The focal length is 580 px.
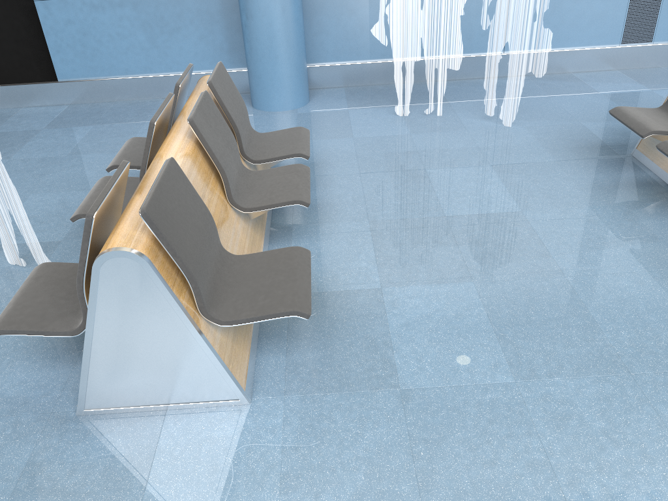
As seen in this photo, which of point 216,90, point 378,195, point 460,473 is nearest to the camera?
point 460,473

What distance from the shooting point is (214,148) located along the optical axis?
299cm

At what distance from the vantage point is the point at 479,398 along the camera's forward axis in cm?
239

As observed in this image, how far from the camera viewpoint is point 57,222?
3.91m

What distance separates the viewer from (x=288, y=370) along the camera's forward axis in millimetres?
2589

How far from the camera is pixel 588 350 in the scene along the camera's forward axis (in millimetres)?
2596

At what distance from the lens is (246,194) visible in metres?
3.24

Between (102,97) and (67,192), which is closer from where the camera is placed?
(67,192)

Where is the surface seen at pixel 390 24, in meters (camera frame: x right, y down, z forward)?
(0.48, -1.93, 4.95)

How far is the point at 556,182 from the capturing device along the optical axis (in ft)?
13.2

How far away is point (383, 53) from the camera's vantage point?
20.0 feet

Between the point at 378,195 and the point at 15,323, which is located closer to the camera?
the point at 15,323

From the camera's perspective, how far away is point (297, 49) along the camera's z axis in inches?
215

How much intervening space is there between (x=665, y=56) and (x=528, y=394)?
17.7 ft

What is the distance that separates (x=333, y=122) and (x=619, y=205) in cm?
258

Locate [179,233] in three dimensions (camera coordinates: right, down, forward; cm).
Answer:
(-59, -7, 221)

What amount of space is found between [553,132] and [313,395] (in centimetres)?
346

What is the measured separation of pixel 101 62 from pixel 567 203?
15.9 feet

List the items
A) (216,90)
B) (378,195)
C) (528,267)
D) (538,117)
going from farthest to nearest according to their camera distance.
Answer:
(538,117) → (378,195) → (216,90) → (528,267)

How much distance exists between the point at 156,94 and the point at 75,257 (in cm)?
321

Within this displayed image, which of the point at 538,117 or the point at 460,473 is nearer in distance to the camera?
the point at 460,473

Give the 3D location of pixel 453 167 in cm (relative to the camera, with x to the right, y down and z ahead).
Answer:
(89, -62, 434)

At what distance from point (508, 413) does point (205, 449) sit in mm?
1205
